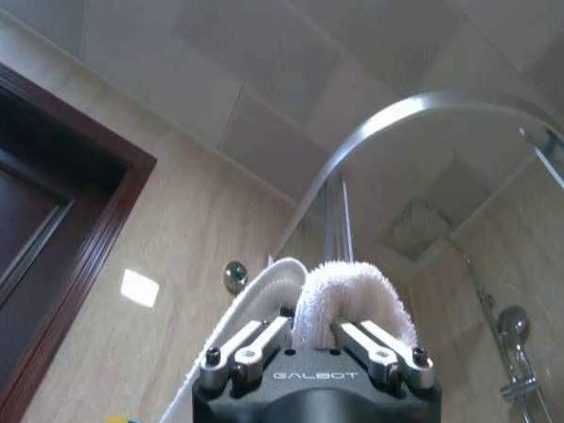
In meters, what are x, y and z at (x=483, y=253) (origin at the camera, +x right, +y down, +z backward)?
(0.907, 0.141, -1.360)

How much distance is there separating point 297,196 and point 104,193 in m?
0.808

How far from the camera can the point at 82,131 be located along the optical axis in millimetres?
1120

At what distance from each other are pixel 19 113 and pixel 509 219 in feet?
6.336

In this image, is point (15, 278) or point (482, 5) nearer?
point (15, 278)

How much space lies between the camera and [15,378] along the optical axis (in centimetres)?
70.6

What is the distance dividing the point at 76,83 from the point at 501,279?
5.928 feet

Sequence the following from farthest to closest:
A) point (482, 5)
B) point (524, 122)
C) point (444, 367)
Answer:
point (444, 367)
point (482, 5)
point (524, 122)

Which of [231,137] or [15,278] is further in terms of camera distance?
[231,137]

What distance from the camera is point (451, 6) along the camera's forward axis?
1.055 metres

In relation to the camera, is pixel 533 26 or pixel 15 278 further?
pixel 533 26

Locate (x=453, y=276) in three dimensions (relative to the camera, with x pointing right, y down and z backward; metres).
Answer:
(0.820, 0.234, -1.444)

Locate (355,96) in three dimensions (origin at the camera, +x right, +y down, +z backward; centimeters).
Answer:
(29.5, -34.7, -123.5)

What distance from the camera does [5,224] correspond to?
947 millimetres

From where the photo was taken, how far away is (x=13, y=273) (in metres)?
0.891

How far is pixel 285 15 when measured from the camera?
1.118 meters

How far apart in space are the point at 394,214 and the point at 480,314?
18.71 inches

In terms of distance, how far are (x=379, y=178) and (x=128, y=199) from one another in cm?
101.8

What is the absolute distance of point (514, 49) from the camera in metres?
1.105

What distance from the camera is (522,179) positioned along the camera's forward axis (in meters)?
1.319

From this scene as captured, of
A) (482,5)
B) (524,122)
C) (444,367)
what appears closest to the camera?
(524,122)

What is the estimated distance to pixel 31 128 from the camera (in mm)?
1092

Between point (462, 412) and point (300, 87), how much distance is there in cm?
115.9
